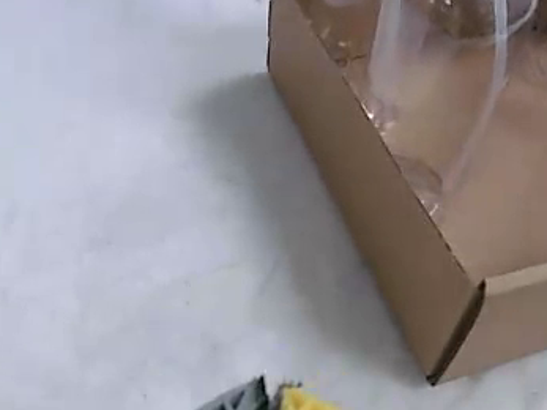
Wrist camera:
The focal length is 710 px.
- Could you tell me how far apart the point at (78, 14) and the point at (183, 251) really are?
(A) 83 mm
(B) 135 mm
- (B) 135 mm
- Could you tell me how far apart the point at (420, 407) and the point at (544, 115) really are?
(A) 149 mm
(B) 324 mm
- (A) 149 mm
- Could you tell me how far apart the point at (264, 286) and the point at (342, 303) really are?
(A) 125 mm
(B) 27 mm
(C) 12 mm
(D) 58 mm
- (B) 27 mm
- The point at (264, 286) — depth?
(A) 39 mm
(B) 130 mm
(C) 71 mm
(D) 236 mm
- (D) 236 mm
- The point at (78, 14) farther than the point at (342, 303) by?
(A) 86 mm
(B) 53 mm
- (A) 86 mm
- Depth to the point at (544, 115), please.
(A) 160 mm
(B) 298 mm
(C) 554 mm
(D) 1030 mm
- (B) 298 mm
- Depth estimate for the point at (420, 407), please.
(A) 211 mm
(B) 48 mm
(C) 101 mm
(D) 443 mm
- (A) 211 mm
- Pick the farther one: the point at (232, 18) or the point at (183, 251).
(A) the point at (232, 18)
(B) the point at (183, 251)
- (A) the point at (232, 18)
